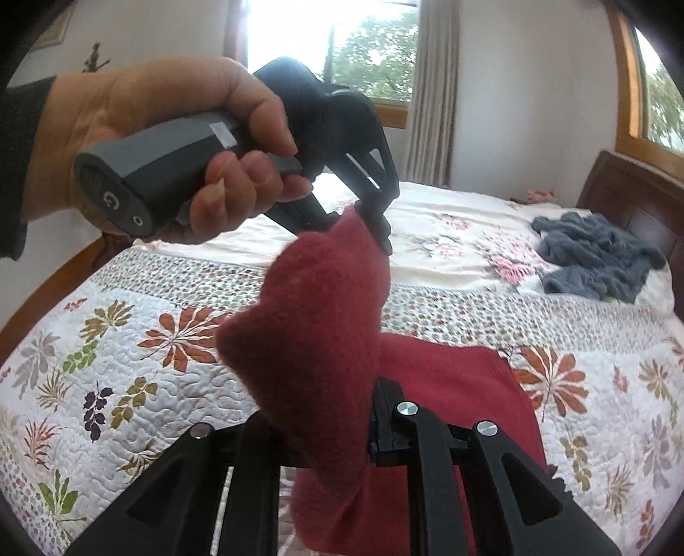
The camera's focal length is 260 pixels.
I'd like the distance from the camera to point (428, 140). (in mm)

~1388mm

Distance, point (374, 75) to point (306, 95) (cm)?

~184.8cm

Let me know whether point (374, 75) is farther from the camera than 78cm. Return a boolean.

true

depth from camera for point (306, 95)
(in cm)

~12.1cm

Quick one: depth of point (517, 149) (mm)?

~1312mm

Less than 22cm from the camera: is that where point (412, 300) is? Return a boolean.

false

